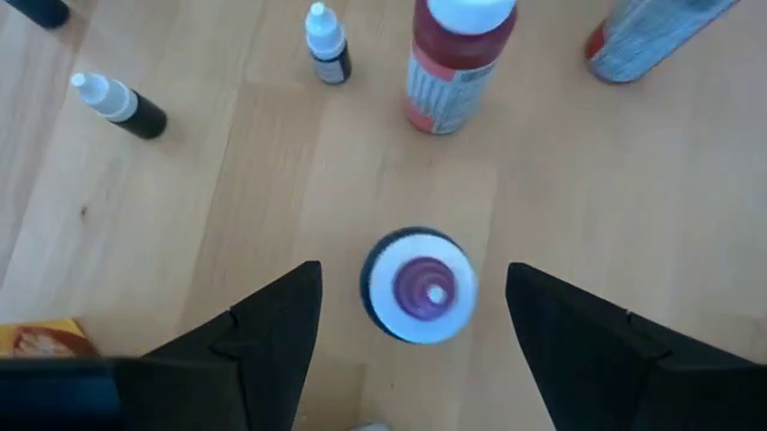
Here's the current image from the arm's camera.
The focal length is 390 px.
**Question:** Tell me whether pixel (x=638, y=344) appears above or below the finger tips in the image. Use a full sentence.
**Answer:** Pixel (x=638, y=344) appears below the finger tips in the image.

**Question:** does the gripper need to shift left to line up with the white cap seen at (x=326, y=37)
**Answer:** Yep.

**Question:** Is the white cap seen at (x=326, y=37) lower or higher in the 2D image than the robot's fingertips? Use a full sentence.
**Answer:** In the 2D image, the white cap seen at (x=326, y=37) appears higher than the robot's fingertips.

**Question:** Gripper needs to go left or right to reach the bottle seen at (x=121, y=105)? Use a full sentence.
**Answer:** From the hand's current position, the bottle seen at (x=121, y=105) is to the left.

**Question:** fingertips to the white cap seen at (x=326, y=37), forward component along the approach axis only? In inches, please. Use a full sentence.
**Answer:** Looking down the gripper's axis, the fingertips are behind the white cap seen at (x=326, y=37) by 3.6 inches.

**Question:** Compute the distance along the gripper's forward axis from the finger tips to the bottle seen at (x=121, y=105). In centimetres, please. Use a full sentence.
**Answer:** Projected onto the approach axis, the distance from the fingertips to the bottle seen at (x=121, y=105) comes to 8.5 centimetres.

